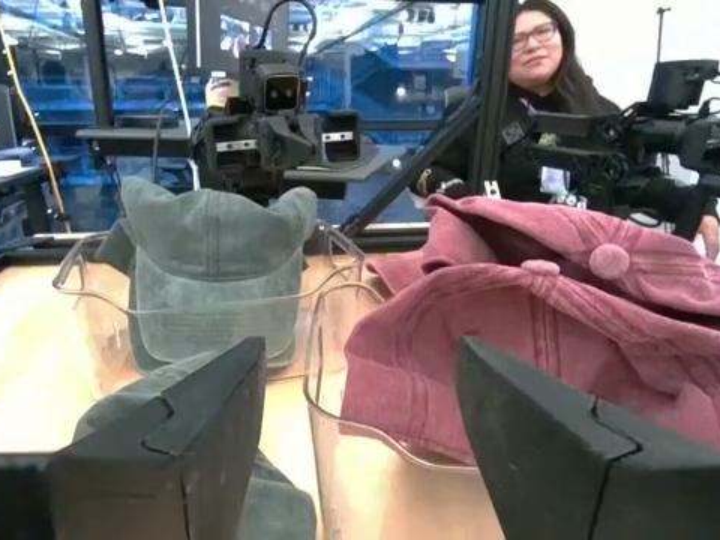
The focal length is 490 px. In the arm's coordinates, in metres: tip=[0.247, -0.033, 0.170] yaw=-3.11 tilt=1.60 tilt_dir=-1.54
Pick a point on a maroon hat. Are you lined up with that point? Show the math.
Maroon hat: at (594, 294)
Spot straight below the gripper: below the image
Error right in the image ~ 0.120 m
Error up in the image ~ 0.116 m
Image right, in the arm's axes = (cos(yaw), sin(yaw)) = (cos(-3.11), sin(-3.11)) = (-1.000, -0.032)
Image up, in the arm's axes = (-sin(yaw), cos(yaw)) = (0.032, -1.000)
Move = error right * image right + error up * image up = 0.120 * (-1.000, -0.032) + 0.116 * (0.032, -1.000) = (-0.116, -0.120) m
Goal = tip + move = (0.247, -0.033) + (-0.116, -0.120) = (0.131, -0.153) m
Distance to move = sqrt((-0.116)**2 + (-0.120)**2) = 0.167 m
Lined up (within 0.02 m)? 0.167 >= 0.02, so no
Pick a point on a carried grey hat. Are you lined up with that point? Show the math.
Carried grey hat: at (218, 261)
Spot straight below the gripper: below the image
Error right in the image ~ -0.099 m
Error up in the image ~ 0.313 m
Image right, in the arm's axes = (cos(yaw), sin(yaw)) = (cos(-3.11), sin(-3.11)) = (-1.000, -0.032)
Image up, in the arm's axes = (-sin(yaw), cos(yaw)) = (0.032, -1.000)
Move = error right * image right + error up * image up = -0.099 * (-1.000, -0.032) + 0.313 * (0.032, -1.000) = (0.109, -0.310) m
Goal = tip + move = (0.247, -0.033) + (0.109, -0.310) = (0.356, -0.343) m
Distance to move = sqrt(0.109**2 + (-0.310)**2) = 0.329 m
Lined up (within 0.02 m)? 0.329 >= 0.02, so no
